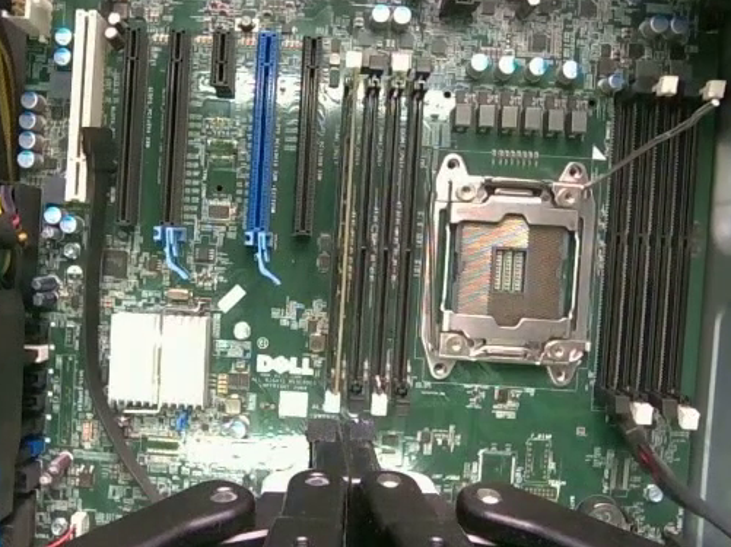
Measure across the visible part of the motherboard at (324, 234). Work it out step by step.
True span ≈ 30.5 cm
Edge pixels: (43, 234), (704, 234)
Span in the image = 704 − 43 = 661 px
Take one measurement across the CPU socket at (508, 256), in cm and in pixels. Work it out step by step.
True span ≈ 8.5 cm
Edge pixels: (503, 363), (513, 178)
Span in the image = √((513 − 503)² + (363 − 178)²) = 185 px
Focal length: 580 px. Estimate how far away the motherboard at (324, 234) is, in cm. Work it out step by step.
Distance from the camera = focal length × true span / span in the image = 580 × 30.5 / 661 = 26.8 cm
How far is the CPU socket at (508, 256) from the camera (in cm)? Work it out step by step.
Distance from the camera = focal length × true span / span in the image = 580 × 8.5 / 185 = 26.6 cm
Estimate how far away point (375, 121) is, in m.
0.263
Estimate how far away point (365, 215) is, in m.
0.265
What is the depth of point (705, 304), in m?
0.263
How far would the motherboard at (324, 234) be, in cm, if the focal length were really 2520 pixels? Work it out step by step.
Distance from the camera = focal length × true span / span in the image = 2520 × 30.5 / 661 = 116.3 cm
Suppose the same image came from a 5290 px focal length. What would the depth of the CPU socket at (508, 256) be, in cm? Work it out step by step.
Distance from the camera = focal length × true span / span in the image = 5290 × 8.5 / 185 = 243.1 cm
